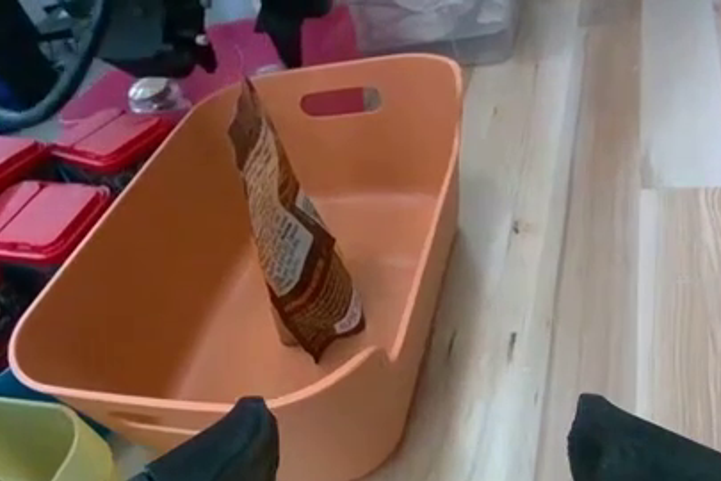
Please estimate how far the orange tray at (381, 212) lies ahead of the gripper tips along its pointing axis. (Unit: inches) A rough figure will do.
About 10 inches along the axis.

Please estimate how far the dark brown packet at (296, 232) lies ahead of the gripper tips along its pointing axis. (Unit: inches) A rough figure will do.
About 6 inches along the axis.

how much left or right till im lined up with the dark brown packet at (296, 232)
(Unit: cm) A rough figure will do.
It's 4 centimeters left.

